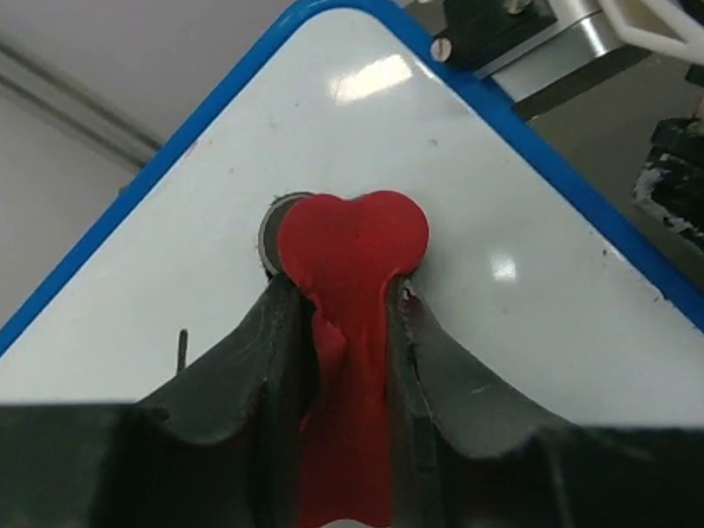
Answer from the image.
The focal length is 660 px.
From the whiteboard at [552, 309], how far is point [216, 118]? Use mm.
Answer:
99
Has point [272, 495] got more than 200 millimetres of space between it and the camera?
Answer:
no
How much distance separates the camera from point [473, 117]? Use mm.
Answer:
155
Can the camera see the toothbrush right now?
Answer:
no
